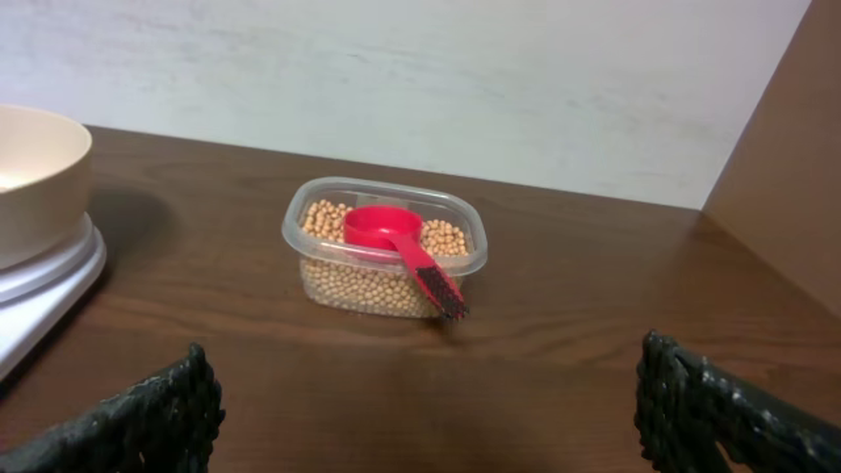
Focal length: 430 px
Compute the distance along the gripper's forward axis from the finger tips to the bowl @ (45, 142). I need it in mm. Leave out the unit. 251
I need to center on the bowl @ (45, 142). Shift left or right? left
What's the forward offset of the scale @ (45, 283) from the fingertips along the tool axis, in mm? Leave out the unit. 165
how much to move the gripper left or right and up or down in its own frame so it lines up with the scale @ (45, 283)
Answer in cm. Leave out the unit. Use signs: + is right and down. (-24.5, 7.3)
